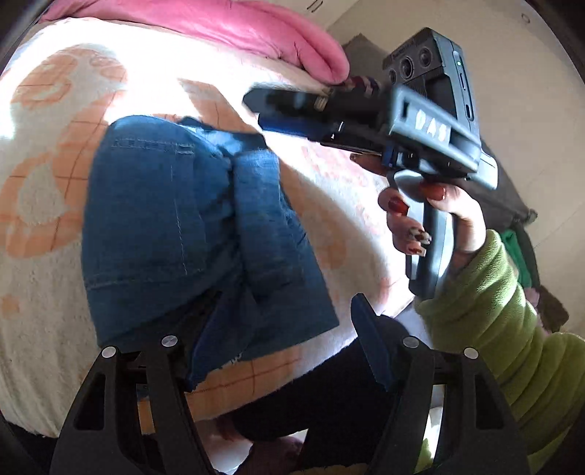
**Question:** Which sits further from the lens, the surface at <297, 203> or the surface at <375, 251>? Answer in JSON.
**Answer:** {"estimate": "surface at <375, 251>"}

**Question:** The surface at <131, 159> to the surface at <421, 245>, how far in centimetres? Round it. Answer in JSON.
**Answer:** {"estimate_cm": 20}

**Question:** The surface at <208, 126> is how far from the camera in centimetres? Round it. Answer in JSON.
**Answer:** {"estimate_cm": 22}

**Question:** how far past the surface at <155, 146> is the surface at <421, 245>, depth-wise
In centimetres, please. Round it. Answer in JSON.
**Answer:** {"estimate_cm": 2}

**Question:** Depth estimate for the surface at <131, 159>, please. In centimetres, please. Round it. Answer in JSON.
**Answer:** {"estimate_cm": 11}

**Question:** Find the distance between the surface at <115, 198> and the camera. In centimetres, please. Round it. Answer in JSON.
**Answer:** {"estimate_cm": 9}

